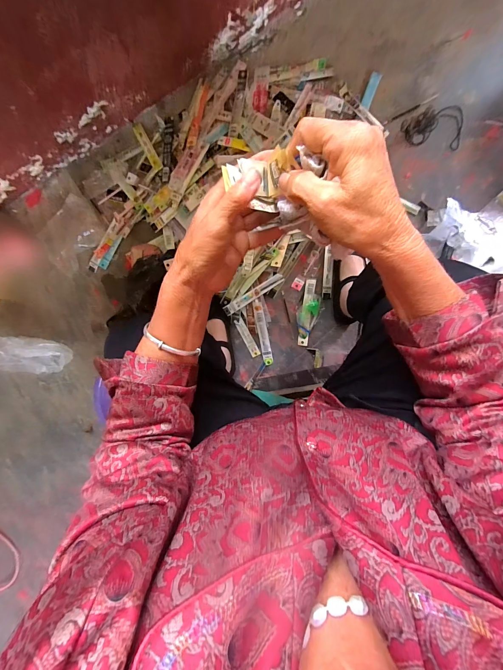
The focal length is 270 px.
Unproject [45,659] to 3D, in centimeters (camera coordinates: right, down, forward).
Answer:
(-8.9, 14.0, 11.8)

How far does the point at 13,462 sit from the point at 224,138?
1154mm

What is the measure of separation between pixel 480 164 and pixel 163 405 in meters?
0.878

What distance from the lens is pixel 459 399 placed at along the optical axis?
0.239 metres

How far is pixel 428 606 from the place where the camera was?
0.117 m

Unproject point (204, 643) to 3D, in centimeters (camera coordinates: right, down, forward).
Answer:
(-2.2, 14.5, 12.9)

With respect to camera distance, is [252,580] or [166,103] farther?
[166,103]

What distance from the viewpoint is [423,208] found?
0.669 m

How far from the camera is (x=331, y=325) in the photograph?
73.6 centimetres

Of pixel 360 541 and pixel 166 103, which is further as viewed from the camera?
pixel 166 103

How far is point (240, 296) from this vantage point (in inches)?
28.19

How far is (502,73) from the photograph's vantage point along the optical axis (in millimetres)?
626

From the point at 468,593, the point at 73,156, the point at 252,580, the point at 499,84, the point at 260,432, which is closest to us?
the point at 468,593

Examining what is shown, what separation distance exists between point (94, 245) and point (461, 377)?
0.873 meters

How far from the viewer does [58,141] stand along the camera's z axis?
2.230 ft

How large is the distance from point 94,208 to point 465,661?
3.177ft

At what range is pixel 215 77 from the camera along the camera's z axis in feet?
2.252

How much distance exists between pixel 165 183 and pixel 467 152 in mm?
739

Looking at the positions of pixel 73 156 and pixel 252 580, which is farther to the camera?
pixel 73 156

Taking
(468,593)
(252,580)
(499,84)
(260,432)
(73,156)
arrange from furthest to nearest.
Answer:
1. (73,156)
2. (499,84)
3. (260,432)
4. (252,580)
5. (468,593)

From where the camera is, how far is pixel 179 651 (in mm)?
128

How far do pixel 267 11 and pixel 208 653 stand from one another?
3.336 ft

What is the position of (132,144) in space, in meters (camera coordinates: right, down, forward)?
(-0.323, -0.520, 0.747)
